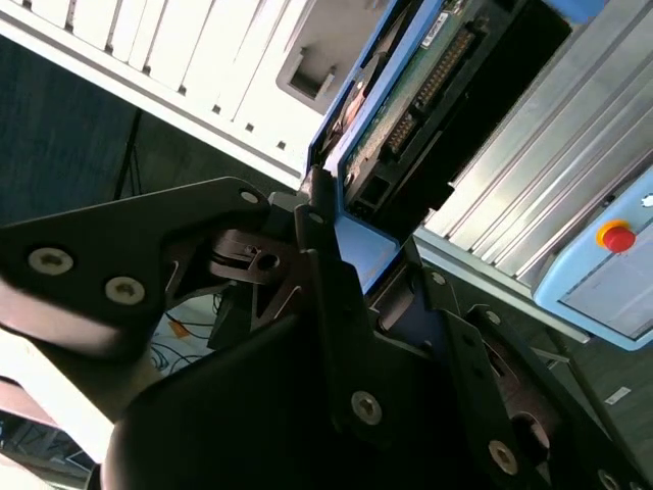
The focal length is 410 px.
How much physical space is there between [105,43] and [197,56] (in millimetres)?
94

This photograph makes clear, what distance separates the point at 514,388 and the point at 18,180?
1.725 m

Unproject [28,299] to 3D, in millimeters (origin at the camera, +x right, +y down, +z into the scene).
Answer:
(-47, 9, 63)

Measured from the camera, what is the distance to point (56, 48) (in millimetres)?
412

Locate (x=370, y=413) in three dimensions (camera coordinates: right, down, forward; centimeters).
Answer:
(0.8, 2.9, 6.8)

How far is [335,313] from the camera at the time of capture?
0.276 ft

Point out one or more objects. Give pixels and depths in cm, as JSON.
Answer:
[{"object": "connector", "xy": [411, 107], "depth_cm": 12.3}]

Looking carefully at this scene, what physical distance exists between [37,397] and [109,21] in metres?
0.440

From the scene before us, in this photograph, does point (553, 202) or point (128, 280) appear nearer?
point (128, 280)

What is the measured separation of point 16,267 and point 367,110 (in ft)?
0.409

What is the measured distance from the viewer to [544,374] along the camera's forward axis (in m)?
0.108

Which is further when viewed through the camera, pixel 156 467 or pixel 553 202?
pixel 553 202

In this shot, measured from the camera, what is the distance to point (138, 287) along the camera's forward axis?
7.2 centimetres

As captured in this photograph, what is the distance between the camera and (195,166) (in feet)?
4.365

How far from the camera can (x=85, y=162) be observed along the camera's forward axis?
1348 millimetres

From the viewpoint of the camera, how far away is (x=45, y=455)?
202.1 cm

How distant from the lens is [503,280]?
0.551m

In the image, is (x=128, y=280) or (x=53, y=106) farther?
(x=53, y=106)
